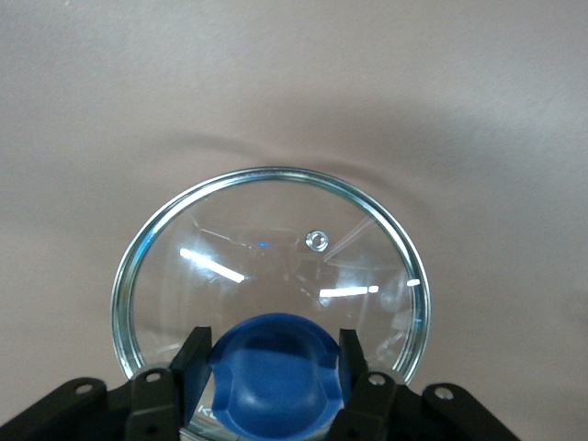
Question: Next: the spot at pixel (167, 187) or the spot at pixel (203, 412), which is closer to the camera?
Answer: the spot at pixel (203, 412)

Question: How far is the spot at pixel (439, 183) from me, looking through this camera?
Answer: about 26.4 centimeters

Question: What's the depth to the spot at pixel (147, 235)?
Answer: about 18.2 centimeters

